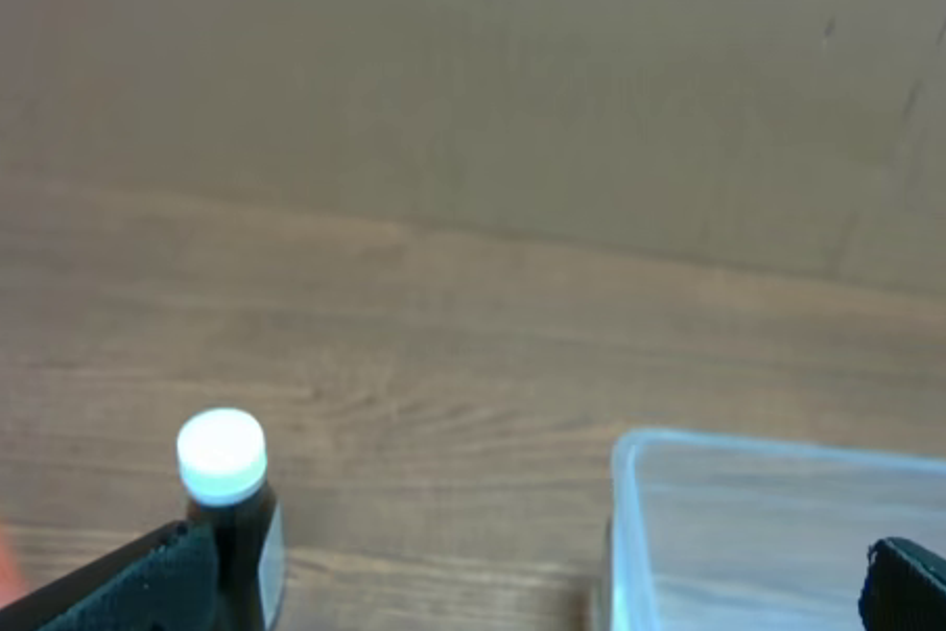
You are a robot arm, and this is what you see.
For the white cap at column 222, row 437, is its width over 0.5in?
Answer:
Yes
